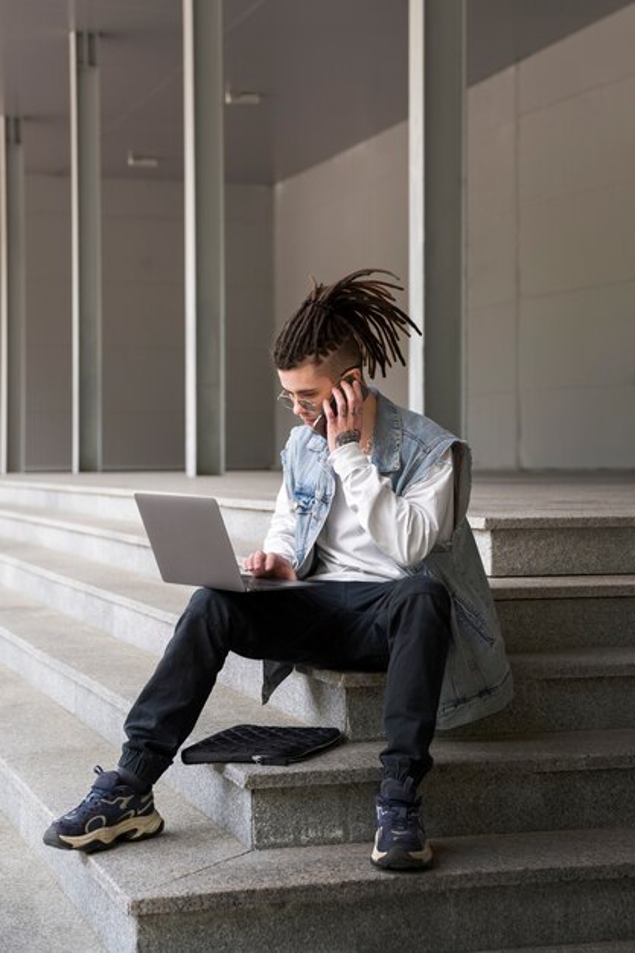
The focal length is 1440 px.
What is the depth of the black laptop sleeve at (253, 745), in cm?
325.4
